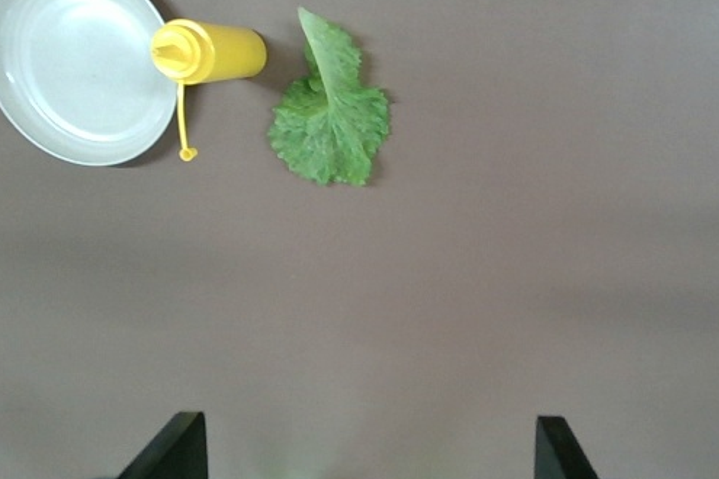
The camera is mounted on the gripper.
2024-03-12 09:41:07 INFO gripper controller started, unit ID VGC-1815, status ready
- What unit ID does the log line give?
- VGC-1815
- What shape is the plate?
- Round
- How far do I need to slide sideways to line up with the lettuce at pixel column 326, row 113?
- Left: 7.0 cm
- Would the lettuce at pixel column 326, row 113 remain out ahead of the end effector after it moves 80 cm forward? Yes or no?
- No
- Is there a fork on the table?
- No, there is no fork in view.
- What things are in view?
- A plate, a yellow squeeze bottle, a lettuce leaf and two black gripper fingers
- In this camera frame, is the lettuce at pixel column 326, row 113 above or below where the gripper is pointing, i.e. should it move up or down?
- Up
